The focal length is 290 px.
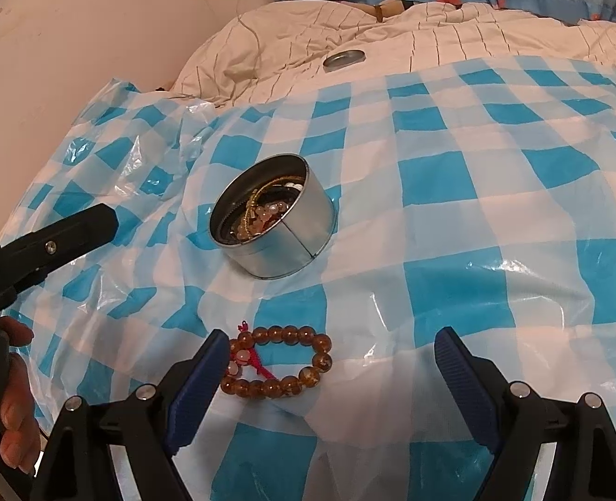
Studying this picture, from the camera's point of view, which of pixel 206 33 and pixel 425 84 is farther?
pixel 206 33

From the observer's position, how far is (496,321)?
0.398 feet

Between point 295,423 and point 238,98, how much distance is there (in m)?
0.72

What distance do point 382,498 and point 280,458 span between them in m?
0.06

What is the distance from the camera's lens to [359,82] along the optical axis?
411 mm

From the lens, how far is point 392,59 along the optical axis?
1.563 ft

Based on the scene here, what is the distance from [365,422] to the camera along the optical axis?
0.11 meters

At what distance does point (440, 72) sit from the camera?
33.8 cm

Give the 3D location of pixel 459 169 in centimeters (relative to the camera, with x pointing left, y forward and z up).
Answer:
(-11.6, 19.4, 6.5)

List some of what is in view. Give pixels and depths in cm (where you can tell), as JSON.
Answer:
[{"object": "checked plastic sheet", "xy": [447, 205], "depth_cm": 17.8}, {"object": "round tin", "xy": [274, 220]}]

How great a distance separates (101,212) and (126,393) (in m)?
0.16

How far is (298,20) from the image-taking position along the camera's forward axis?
0.73m

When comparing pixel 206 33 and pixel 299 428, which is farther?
pixel 206 33

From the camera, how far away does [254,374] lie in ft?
0.56

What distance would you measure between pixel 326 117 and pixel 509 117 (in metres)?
0.23

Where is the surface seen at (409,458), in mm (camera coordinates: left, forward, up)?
(-40, 90, -87)

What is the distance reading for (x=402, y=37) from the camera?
1.748 feet

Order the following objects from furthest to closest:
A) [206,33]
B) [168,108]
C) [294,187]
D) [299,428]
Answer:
[206,33] → [168,108] → [294,187] → [299,428]
